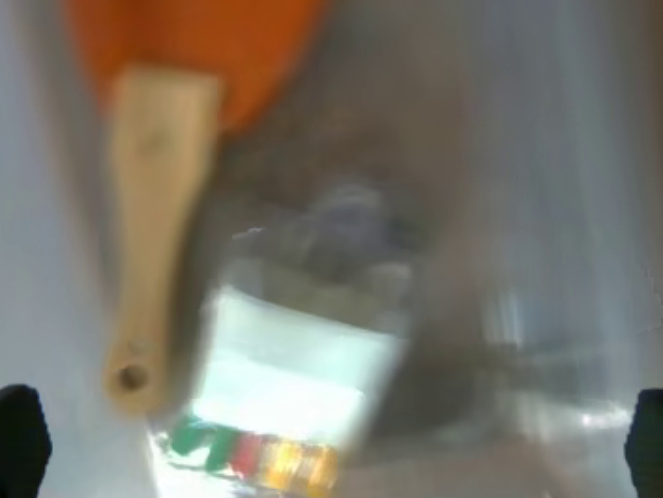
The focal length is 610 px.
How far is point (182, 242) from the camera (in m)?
0.25
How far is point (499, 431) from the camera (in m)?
0.26
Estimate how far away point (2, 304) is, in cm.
24.9
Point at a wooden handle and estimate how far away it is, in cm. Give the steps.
Location: (169, 100)
Opposite edges: (138, 413), (169, 70)
Apparent size = √((169 − 138)² + (413 − 70)²) = 344 px
Physical size ≈ 12.6 cm
Depth = focal length × physical size / apparent size = 610 × 12.6 / 344 = 22.3 cm
